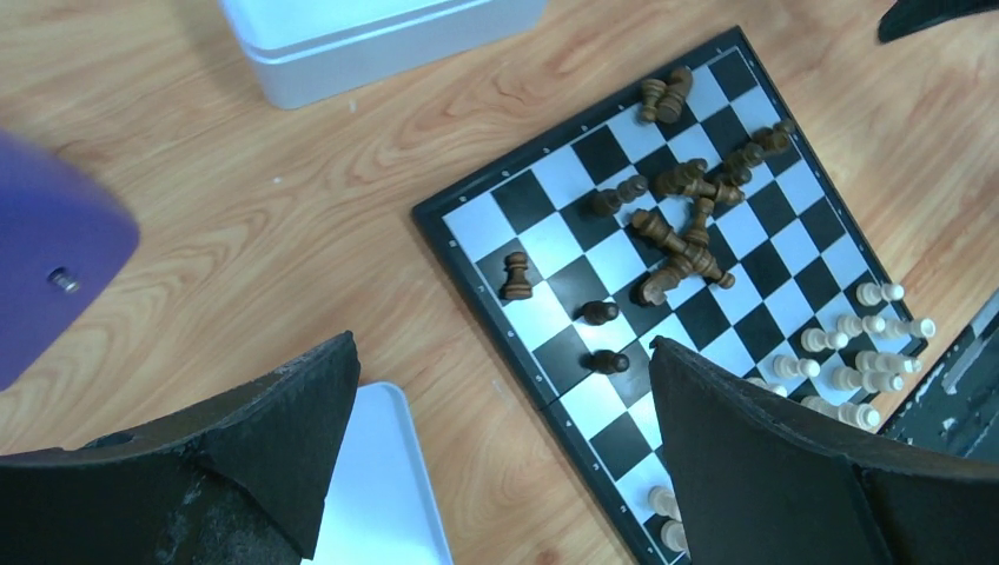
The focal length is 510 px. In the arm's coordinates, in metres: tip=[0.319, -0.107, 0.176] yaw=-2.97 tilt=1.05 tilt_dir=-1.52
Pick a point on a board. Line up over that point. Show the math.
Board: at (788, 244)
Spot straight below the gripper: (447, 355)
Offset right in the picture: about 0.240 m
Offset up in the picture: about 0.080 m
Picture right, in the arm's axes = (cos(yaw), sin(yaw)) = (cos(-2.97), sin(-2.97)) = (-0.985, -0.171)
Picture up, in the arm's axes = (-sin(yaw), cos(yaw)) = (0.171, -0.985)
Move = offset right * picture right + offset up * picture up = 0.240 * (-0.985, -0.171) + 0.080 * (0.171, -0.985) = (-0.223, -0.120) m
Target = tip + move = (0.319, -0.107) + (-0.223, -0.120) = (0.096, -0.227) m
Length of the move = sqrt((-0.223)^2 + (-0.120)^2) = 0.253 m
Lined up to begin with (within 0.02 m)? 0.253 >= 0.02, so no
